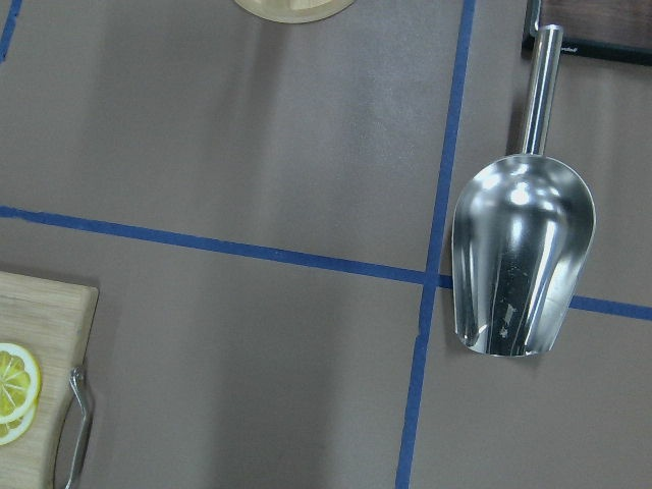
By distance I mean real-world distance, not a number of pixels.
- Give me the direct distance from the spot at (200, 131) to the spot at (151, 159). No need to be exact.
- 5 cm
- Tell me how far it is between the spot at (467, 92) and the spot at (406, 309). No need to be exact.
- 19 cm
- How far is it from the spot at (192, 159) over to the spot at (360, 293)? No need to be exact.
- 18 cm
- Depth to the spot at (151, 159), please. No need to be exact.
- 39 cm
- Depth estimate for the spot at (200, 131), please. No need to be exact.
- 40 cm
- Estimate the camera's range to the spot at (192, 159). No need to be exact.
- 39 cm
